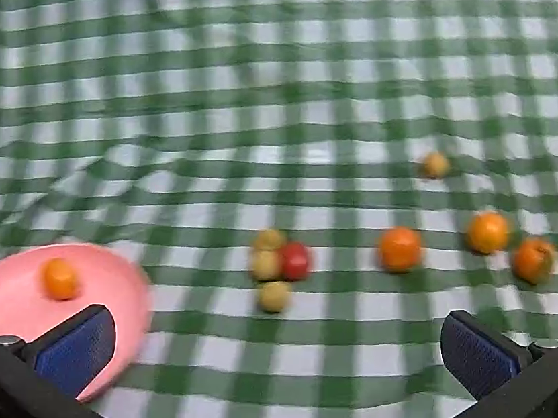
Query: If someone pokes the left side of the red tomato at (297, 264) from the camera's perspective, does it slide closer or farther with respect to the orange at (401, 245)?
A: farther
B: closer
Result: B
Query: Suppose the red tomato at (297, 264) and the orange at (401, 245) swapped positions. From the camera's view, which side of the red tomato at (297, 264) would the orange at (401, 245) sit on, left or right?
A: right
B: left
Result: B
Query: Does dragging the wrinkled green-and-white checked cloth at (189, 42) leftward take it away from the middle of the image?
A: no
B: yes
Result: B
